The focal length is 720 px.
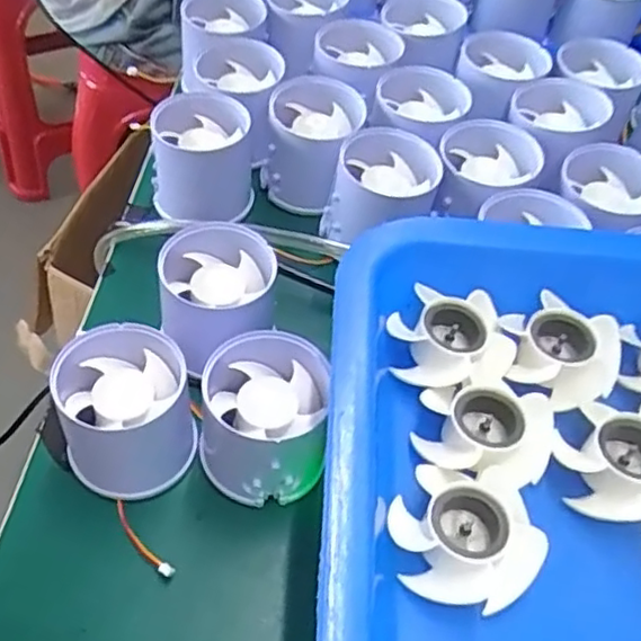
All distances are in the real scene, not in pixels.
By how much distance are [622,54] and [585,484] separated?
0.320 m

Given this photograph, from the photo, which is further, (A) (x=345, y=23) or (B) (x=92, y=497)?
(A) (x=345, y=23)

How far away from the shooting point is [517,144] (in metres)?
0.393

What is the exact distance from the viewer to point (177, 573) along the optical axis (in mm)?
277

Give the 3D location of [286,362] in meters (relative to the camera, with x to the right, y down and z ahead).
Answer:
(-0.014, 0.017, 0.298)

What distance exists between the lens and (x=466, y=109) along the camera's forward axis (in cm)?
40.4

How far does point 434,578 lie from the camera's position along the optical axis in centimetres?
21.3

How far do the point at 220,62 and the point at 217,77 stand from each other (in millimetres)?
11

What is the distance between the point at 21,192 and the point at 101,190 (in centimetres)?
52.5

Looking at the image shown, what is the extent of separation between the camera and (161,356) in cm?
29.2

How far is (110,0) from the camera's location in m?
0.876

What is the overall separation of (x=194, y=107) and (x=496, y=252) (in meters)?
0.203

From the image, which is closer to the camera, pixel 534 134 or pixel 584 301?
pixel 584 301

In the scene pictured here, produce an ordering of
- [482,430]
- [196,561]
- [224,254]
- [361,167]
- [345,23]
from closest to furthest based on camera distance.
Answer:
[482,430], [196,561], [224,254], [361,167], [345,23]

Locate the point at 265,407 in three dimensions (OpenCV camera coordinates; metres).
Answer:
(-0.022, 0.035, 0.288)

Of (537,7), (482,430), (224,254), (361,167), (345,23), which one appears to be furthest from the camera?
(537,7)

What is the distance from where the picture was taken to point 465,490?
8.65 inches

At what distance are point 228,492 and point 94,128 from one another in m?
0.943

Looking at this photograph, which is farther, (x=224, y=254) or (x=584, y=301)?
(x=224, y=254)

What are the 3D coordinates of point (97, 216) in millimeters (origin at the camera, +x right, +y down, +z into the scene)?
(-325, -150, 1041)

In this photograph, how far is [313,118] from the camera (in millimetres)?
397

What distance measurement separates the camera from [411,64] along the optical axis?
425 millimetres

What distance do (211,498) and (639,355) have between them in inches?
6.94
